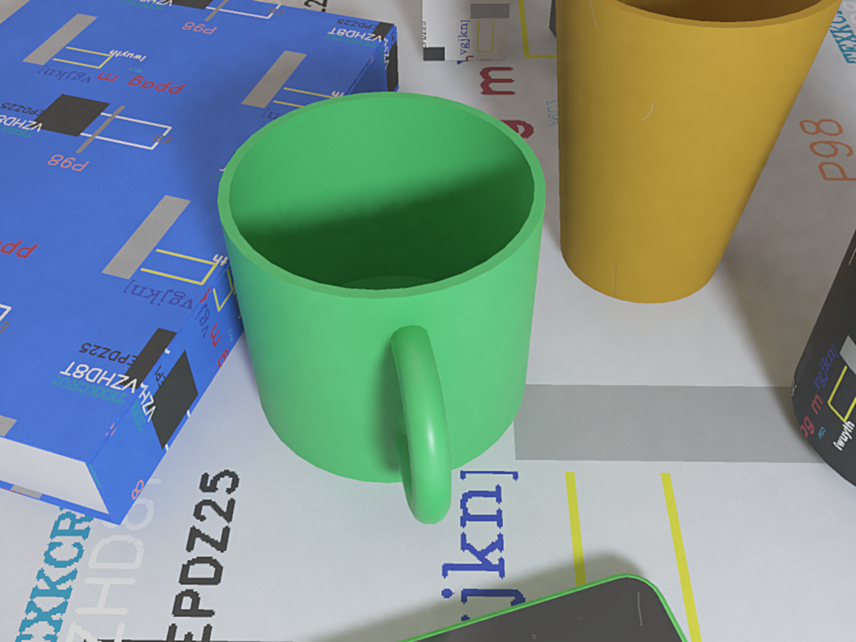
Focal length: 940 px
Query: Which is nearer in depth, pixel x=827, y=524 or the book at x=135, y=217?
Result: pixel x=827, y=524
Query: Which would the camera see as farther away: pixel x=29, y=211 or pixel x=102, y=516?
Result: pixel x=29, y=211
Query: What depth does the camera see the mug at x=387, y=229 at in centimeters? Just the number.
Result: 32
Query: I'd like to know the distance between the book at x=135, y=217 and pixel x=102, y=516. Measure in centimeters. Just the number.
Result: 10
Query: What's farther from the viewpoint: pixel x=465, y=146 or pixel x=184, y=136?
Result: pixel x=184, y=136
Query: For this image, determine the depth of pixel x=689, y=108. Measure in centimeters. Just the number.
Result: 26
